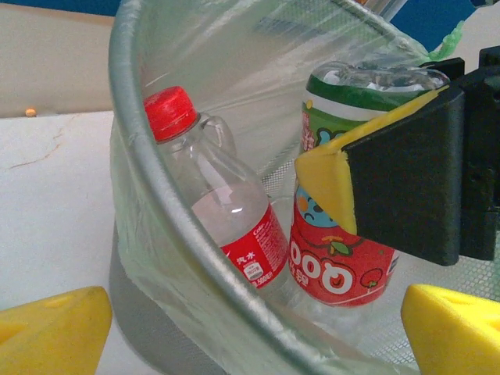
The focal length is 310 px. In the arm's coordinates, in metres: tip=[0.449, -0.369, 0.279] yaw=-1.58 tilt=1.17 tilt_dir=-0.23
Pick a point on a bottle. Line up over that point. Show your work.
Bottle: at (224, 193)
Spot straight below the gripper: below the picture
Offset right in the picture ≈ 0.006 m
Offset up in the picture ≈ 0.076 m
Picture right, in the arm's axes = (cos(yaw), sin(yaw)) = (cos(-1.58), sin(-1.58)) = (-0.009, -1.000)
Picture up, in the arm's axes = (-sin(yaw), cos(yaw)) = (1.000, -0.009)
Move = offset right · picture right + offset up · picture up = 0.006 · (-0.009, -1.000) + 0.076 · (1.000, -0.009) = (0.076, -0.007) m
Goal = tip + move = (0.449, -0.369) + (0.076, -0.007) = (0.525, -0.376) m
Distance to move = √(0.076² + (-0.007)²) = 0.076 m
Lined up before the move (within 0.02 m)? 0.076 ≥ 0.02, so no
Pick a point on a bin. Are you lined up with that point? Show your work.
Bin: at (244, 56)
Spot straight below the gripper: below the picture
Offset right in the picture ≈ 0.005 m
Offset up in the picture ≈ 0.187 m
Picture right, in the arm's axes = (cos(yaw), sin(yaw)) = (cos(-1.58), sin(-1.58)) = (-0.009, -1.000)
Picture up, in the arm's axes = (-sin(yaw), cos(yaw)) = (1.000, -0.009)
Move = offset right · picture right + offset up · picture up = 0.005 · (-0.009, -1.000) + 0.187 · (1.000, -0.009) = (0.187, -0.007) m
Goal = tip + move = (0.449, -0.369) + (0.187, -0.007) = (0.636, -0.376) m
Distance to move = √(0.187² + (-0.007)²) = 0.187 m
Lined up (within 0.02 m)? 0.187 ≥ 0.02, so no
